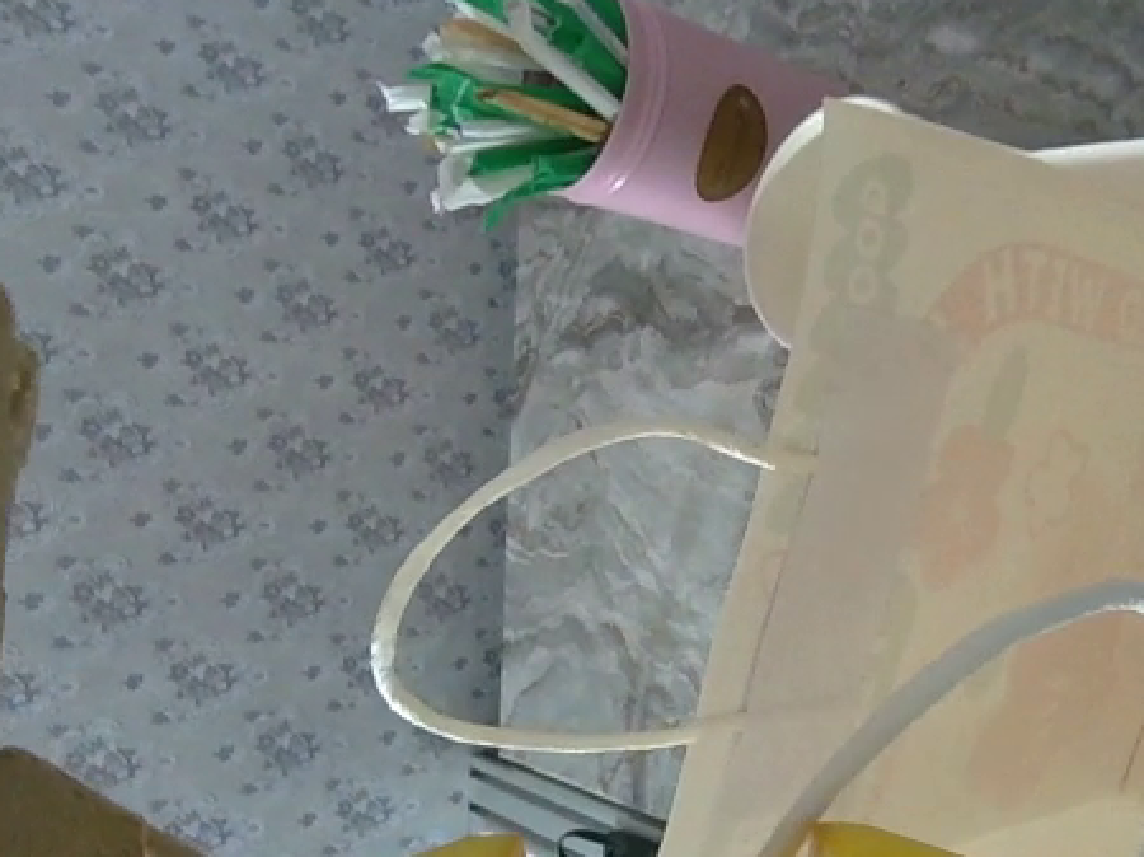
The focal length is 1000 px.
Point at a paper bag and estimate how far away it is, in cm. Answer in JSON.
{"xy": [952, 494], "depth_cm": 20.7}
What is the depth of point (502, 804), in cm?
82.9
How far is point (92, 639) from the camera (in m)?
0.690
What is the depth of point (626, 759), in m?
0.697
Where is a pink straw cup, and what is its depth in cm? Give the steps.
Pixel: (692, 80)
Opposite edges: (677, 231), (734, 41)
Span in pixels = √((734 - 677)² + (231 - 41)²) = 198 px
True span ≈ 9.9 cm
Distance = focal length · true span / span in pixels = 1000 · 9.9 / 198 = 50.0 cm
